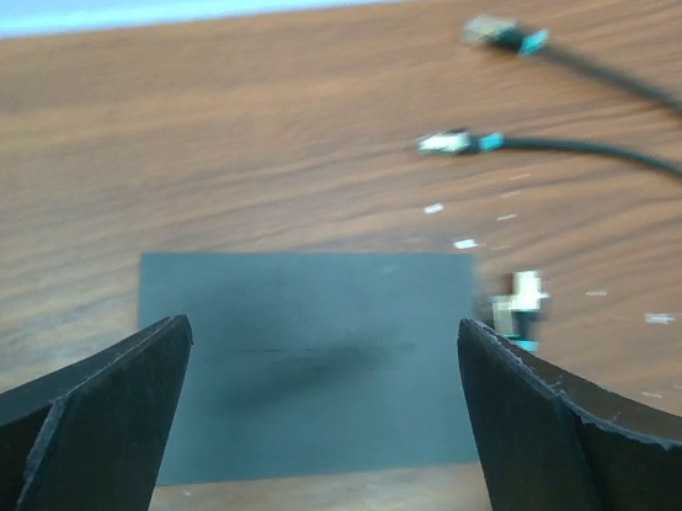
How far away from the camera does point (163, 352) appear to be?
12.7 cm

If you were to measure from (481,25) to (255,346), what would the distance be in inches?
9.05

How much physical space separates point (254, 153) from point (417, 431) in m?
0.163

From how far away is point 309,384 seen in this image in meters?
0.219

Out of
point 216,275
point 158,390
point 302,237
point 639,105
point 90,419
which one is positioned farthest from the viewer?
point 639,105

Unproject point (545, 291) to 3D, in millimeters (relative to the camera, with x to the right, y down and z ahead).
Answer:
(118, 20, 273)

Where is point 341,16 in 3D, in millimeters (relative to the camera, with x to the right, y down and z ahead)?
(0, -140, 278)

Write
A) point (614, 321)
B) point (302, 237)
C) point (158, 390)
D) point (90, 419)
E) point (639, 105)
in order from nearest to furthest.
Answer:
1. point (90, 419)
2. point (158, 390)
3. point (302, 237)
4. point (614, 321)
5. point (639, 105)

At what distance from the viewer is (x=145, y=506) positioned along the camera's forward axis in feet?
0.385

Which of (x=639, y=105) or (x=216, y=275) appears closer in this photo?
(x=216, y=275)

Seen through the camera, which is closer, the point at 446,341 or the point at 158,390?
the point at 158,390

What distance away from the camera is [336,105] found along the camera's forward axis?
269 mm

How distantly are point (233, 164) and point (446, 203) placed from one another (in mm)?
119

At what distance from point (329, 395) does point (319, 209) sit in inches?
3.80

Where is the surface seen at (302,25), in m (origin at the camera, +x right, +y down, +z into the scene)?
(-0.022, -0.132, 0.273)

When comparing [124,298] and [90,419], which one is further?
[124,298]

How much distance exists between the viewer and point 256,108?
26.1 cm

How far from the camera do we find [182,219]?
0.245 meters

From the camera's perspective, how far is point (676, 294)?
0.944ft

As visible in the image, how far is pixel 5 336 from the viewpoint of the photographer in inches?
8.78

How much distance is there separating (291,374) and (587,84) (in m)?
0.257

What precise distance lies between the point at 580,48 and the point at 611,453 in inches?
12.32

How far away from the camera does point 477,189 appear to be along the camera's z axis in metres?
0.276
